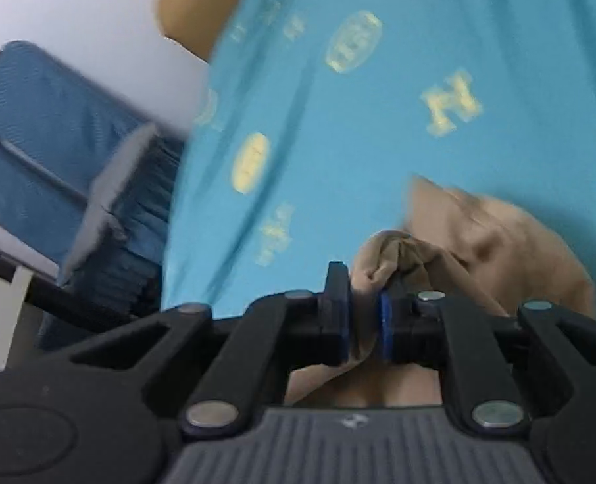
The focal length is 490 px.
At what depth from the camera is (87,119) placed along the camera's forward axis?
133.7cm

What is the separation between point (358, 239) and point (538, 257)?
0.189 meters

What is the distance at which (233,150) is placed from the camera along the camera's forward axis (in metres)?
0.644

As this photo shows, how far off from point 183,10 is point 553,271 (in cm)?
106.7

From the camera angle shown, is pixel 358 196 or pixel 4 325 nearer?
pixel 358 196

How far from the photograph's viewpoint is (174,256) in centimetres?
66.5

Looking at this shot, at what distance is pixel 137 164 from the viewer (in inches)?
47.43

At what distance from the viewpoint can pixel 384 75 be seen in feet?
1.378

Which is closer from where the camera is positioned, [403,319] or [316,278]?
[403,319]

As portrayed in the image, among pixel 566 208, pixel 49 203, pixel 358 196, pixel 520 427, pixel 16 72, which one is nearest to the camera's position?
pixel 520 427

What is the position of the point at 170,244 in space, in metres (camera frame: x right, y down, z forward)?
(-0.185, 0.007, 0.700)

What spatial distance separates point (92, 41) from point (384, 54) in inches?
42.97

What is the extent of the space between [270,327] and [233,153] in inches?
22.60

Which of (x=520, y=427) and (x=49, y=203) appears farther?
(x=49, y=203)

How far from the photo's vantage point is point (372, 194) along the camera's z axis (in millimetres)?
366

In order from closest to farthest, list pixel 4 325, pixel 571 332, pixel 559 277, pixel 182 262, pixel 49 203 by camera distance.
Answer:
pixel 571 332, pixel 559 277, pixel 182 262, pixel 4 325, pixel 49 203

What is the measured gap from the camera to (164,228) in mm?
1185

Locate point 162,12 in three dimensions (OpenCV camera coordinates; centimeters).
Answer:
(-34.2, -53.9, 106.1)

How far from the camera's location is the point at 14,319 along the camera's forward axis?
81.8cm

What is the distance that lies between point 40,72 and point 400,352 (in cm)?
146.7

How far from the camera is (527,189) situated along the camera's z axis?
0.256 meters

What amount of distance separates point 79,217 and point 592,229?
1.633 meters

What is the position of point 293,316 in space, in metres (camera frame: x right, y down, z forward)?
(-0.001, 0.016, 0.102)
